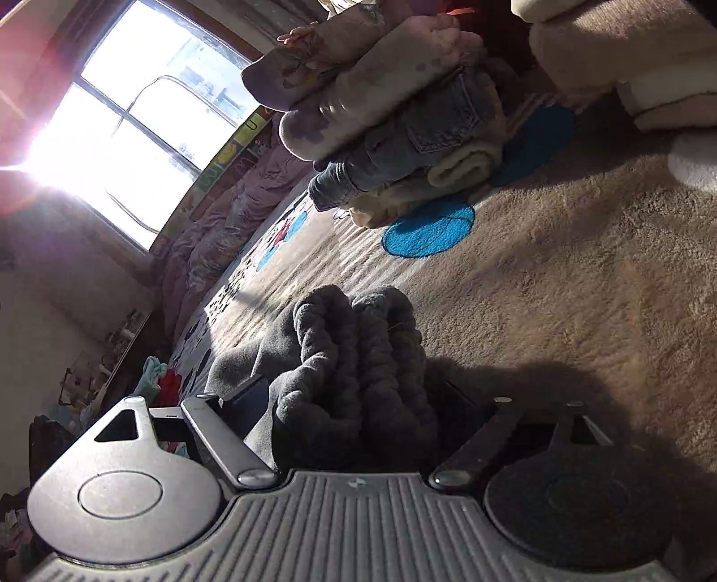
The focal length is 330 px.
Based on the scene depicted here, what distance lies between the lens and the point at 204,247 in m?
1.521

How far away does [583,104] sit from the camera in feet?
0.635

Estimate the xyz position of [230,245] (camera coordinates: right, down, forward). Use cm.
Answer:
(-57.4, -26.5, 145.9)

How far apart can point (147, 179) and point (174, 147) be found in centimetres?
27.3

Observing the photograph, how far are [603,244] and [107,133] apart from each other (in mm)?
2298

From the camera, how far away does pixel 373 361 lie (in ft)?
0.343

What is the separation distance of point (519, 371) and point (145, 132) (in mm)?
2124

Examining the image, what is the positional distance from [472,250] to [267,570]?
20.9 centimetres

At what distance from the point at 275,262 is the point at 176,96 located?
158.4cm

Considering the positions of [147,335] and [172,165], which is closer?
[172,165]

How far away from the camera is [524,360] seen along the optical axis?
0.438 ft

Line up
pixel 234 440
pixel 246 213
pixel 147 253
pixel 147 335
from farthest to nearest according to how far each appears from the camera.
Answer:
pixel 147 335, pixel 147 253, pixel 246 213, pixel 234 440

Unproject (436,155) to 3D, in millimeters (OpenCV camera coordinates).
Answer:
(70, -126, 261)

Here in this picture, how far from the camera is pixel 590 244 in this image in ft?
0.444

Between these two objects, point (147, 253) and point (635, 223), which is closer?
point (635, 223)

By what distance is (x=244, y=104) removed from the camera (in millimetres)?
1523

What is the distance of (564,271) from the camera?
5.57 inches

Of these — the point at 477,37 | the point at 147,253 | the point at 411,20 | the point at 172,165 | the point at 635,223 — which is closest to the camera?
the point at 635,223

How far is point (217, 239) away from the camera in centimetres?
149.5

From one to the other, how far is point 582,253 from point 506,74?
28.0cm

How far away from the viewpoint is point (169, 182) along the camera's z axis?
168.1 cm

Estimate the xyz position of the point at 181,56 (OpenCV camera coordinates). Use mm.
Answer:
(-978, -1390, 1307)

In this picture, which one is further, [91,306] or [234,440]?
[91,306]
